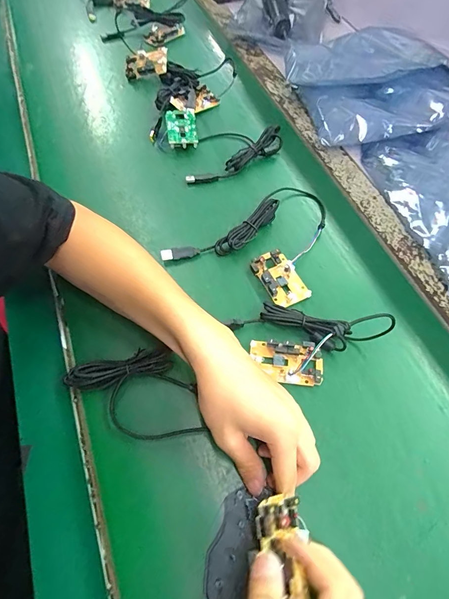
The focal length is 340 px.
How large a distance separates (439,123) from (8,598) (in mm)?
844

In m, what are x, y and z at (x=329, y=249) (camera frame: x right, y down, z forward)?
(0.142, -0.065, 0.446)

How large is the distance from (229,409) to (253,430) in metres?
0.03

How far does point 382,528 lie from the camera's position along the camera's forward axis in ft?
0.92

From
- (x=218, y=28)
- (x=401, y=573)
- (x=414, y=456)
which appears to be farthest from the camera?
(x=218, y=28)

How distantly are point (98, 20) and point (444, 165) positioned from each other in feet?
2.60

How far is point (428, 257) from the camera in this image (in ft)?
1.40

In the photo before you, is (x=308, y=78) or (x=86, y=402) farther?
(x=308, y=78)

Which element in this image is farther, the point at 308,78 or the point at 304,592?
the point at 308,78

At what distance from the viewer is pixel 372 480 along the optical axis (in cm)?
30.3

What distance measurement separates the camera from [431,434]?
322 millimetres

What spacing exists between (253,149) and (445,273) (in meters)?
0.32

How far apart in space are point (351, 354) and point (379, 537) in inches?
6.72

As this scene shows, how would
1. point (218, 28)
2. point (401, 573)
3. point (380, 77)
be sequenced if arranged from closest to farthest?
point (401, 573)
point (380, 77)
point (218, 28)

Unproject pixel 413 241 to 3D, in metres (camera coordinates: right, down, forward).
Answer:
(0.256, -0.076, 0.441)

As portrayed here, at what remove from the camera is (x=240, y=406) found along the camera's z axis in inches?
10.35

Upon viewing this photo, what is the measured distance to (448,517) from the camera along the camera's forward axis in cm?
28.2

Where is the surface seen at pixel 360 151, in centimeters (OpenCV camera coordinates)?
(22.0, -23.6, 53.8)

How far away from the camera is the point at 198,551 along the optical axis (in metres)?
0.27

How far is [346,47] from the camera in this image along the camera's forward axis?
613mm

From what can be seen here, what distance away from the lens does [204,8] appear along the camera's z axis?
834 mm

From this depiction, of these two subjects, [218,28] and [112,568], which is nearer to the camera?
[112,568]

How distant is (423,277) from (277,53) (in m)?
0.57
